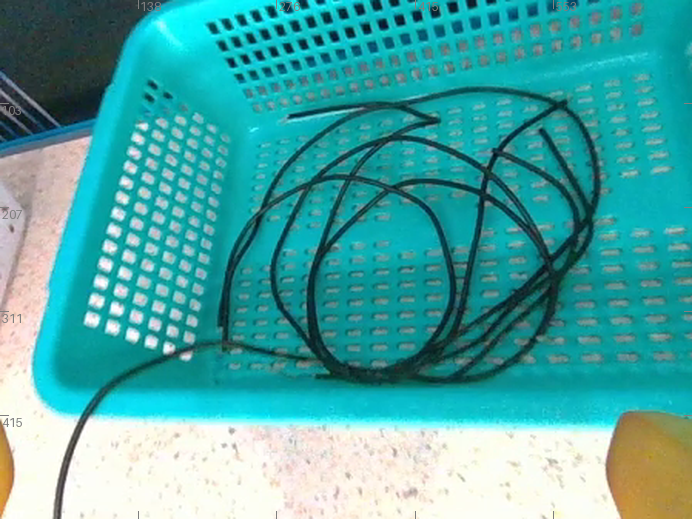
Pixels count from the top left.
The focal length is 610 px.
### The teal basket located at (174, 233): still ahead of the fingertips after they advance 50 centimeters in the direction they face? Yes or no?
no

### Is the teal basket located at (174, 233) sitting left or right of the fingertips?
Left, that's it.

